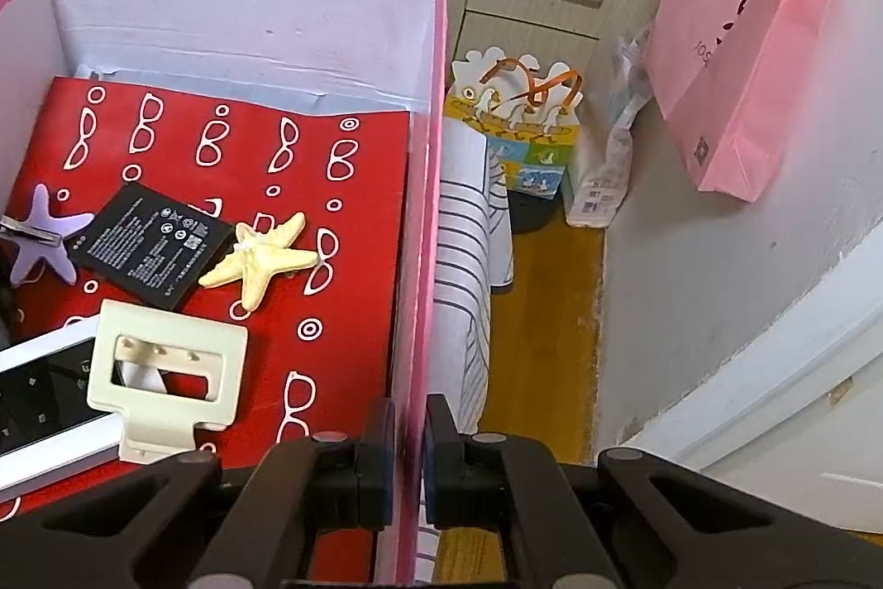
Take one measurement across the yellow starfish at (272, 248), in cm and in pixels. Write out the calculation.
Real size ≈ 4.7 cm
Edges: (218, 287), (305, 225)
Size in pixels = √((305 − 218)² + (287 − 225)²) = 107 px
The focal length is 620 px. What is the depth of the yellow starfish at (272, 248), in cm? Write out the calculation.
Distance = focal length × real size / size in pixels = 620 × 4.7 / 107 = 27.2 cm
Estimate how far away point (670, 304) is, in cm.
83.4
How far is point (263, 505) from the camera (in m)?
0.076
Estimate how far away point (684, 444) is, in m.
0.807
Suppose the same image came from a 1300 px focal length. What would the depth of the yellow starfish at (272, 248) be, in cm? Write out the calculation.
Distance = focal length × real size / size in pixels = 1300 × 4.7 / 107 = 57.1 cm
